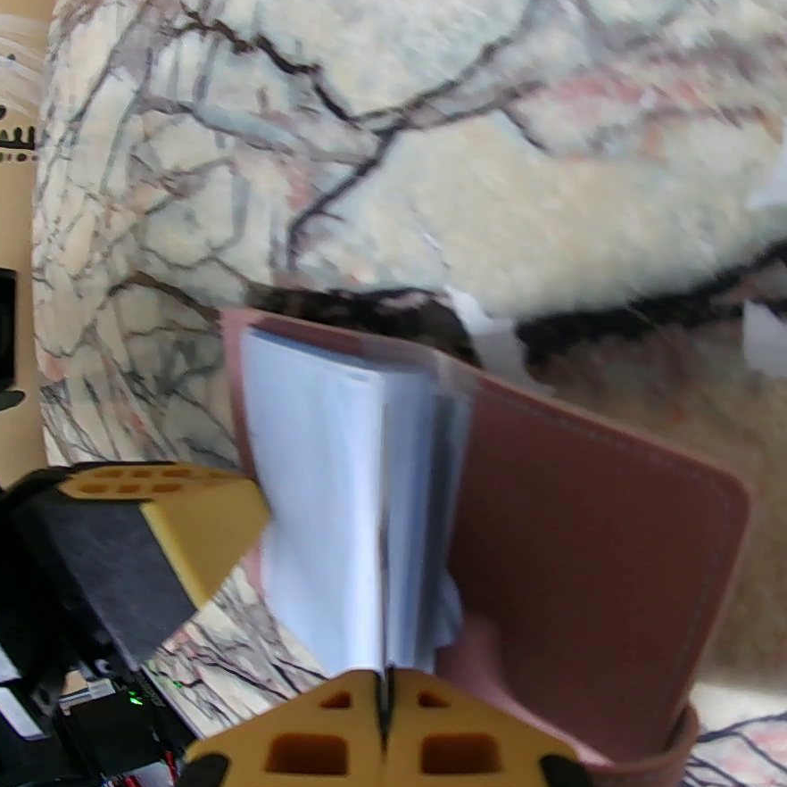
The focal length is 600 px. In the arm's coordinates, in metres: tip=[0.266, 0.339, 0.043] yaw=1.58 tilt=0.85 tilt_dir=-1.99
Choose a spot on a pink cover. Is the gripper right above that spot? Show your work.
Pink cover: pixel (587, 559)
Spot straight below the gripper: (521, 575)
Offset right in the image ≈ 0.014 m
Offset up in the image ≈ 0.009 m
Image right, in the arm's axes = (cos(yaw), sin(yaw)) = (cos(1.58), sin(1.58)) = (-0.009, 1.000)
Image up, in the arm's axes = (-sin(yaw), cos(yaw)) = (-1.000, -0.009)
Move = offset right × image right + offset up × image up = 0.014 × (-0.009, 1.000) + 0.009 × (-1.000, -0.009) = (-0.009, 0.014) m
Goal = tip + move = (0.266, 0.339) + (-0.009, 0.014) = (0.257, 0.353) m
Length of the move = √((-0.009)² + 0.014²) = 0.017 m
Lined up (within 0.02 m)? 0.017 < 0.02, so yes
